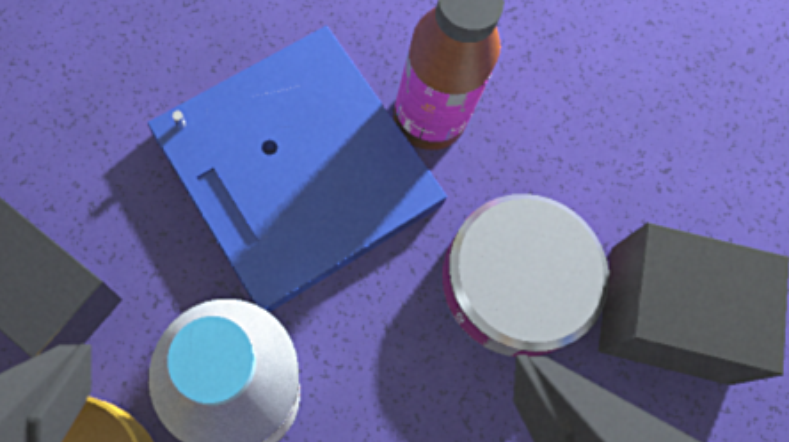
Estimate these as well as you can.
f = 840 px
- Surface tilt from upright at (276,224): 90 deg
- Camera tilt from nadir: 17 deg
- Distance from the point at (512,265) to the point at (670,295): 7.9 cm
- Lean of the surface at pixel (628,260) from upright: 0 deg
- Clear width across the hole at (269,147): 1.0 cm
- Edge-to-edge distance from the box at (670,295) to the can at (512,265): 0.8 cm
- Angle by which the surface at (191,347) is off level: 0 deg
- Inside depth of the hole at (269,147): 1.4 cm
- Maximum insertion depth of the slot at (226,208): 0.4 cm
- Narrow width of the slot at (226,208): 1.1 cm
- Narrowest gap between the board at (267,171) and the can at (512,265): 1.7 cm
